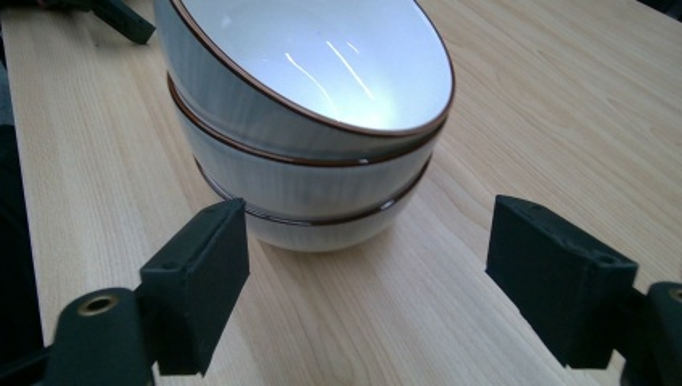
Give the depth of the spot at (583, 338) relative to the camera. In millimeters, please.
about 69 millimeters
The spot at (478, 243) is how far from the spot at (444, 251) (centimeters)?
about 2.2 centimeters
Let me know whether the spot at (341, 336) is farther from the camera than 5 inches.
yes
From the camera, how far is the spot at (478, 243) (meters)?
about 0.206 meters
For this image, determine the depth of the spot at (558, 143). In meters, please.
about 0.257 meters
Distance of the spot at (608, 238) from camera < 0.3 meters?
yes
